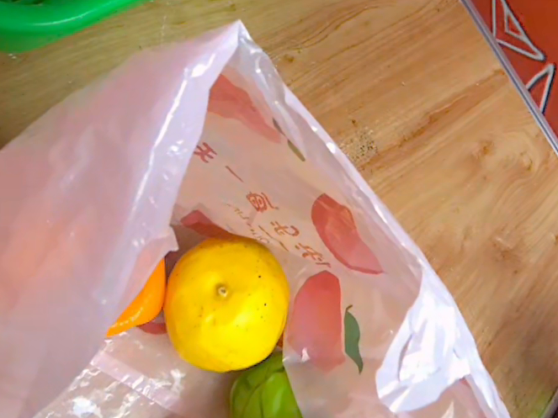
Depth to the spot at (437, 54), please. 23.0 inches.
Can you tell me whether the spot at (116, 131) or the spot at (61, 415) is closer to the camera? The spot at (116, 131).
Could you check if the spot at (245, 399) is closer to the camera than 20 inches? Yep.
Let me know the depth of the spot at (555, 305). 22.0 inches.
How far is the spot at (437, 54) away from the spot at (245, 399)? 15.5 inches.
